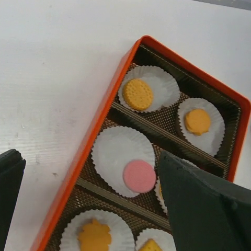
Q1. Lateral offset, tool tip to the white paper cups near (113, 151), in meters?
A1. 0.03 meters to the right

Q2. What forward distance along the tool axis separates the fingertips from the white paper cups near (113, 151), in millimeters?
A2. 89 millimeters

